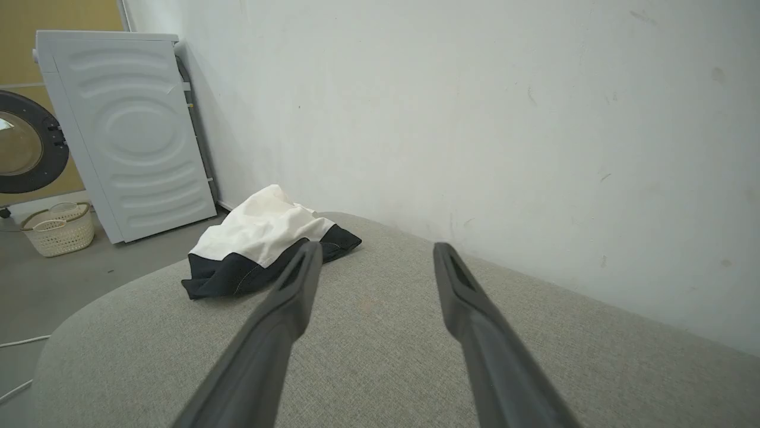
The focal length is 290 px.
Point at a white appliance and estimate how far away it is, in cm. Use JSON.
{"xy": [111, 78], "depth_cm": 114.3}
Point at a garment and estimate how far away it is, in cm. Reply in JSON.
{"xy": [244, 250], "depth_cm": 34.9}
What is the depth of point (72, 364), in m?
0.291
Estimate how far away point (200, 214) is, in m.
1.533
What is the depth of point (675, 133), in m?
0.333
